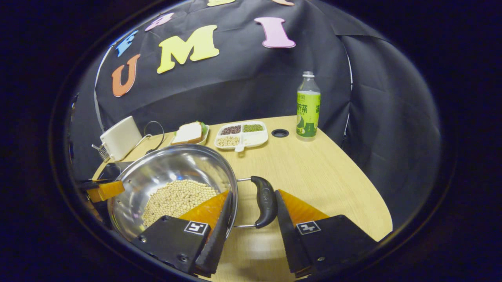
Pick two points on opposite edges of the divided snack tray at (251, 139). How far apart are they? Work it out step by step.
Real size ≈ 16.7 cm
Opposite edges: (215, 139), (267, 133)
Size in pixels = √((267 − 215)² + (139 − 133)²) = 52 px
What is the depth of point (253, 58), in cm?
48.0
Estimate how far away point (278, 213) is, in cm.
10.2
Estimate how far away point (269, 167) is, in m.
0.272
